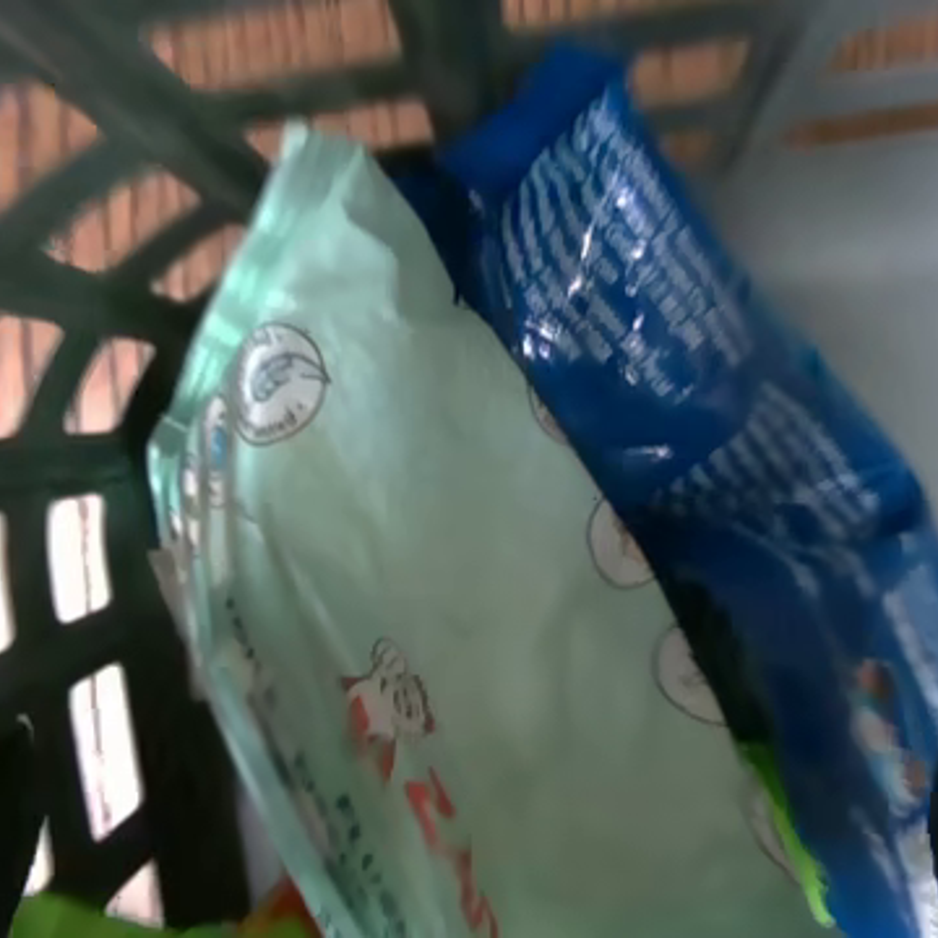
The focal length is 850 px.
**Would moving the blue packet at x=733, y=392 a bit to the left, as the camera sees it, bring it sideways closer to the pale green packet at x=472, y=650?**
yes

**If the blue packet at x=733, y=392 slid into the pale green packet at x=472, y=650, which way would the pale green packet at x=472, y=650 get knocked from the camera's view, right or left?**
left

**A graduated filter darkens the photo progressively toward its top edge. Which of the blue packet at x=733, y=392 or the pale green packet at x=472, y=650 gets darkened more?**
the blue packet

